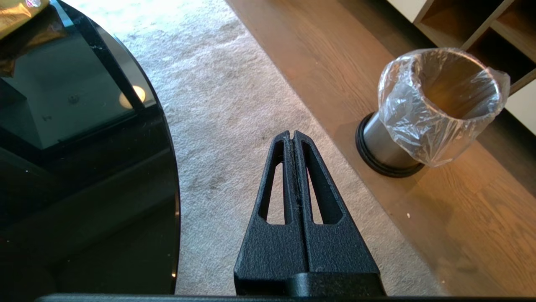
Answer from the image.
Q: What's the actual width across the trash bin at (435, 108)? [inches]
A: roughly 8.5 in
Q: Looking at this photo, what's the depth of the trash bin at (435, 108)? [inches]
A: Somewhere near 21.5 in.
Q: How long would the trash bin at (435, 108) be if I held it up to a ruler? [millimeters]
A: close to 358 mm
